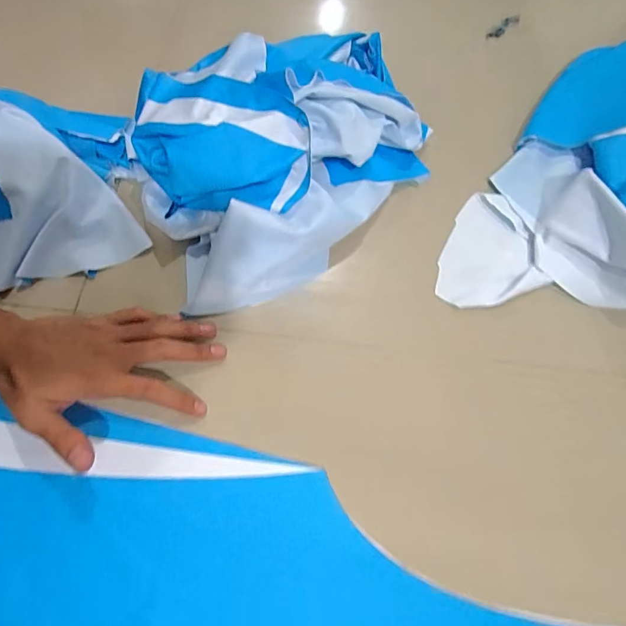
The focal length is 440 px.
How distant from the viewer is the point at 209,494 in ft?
1.19

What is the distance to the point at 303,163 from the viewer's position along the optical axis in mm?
401

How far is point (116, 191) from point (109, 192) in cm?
2.2

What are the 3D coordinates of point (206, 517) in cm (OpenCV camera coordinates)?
(-8.5, 15.3, 36.1)

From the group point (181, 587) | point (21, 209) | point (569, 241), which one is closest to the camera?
point (181, 587)

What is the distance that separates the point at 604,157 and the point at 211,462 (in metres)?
0.48

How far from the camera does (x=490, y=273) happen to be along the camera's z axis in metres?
0.45

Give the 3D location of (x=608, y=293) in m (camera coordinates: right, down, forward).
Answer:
(0.265, -0.023, 0.441)

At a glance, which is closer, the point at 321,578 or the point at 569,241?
the point at 321,578

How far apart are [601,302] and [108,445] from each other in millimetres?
454

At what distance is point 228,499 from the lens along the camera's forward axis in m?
0.36

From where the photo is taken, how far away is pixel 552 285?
0.45 metres

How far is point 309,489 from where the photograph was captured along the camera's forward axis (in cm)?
37.2

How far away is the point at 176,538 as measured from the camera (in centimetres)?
35.6

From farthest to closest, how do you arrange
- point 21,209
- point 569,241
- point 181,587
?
point 569,241 > point 21,209 > point 181,587

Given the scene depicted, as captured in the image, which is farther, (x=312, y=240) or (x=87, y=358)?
(x=312, y=240)

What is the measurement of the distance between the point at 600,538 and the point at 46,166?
1.847ft

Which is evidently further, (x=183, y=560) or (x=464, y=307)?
(x=464, y=307)

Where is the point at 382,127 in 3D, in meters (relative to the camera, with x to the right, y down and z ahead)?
(0.067, -0.187, 0.430)

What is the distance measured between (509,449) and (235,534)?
0.24 metres

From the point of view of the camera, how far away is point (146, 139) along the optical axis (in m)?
0.40

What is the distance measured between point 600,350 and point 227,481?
345mm

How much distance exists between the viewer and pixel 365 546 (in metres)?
0.36
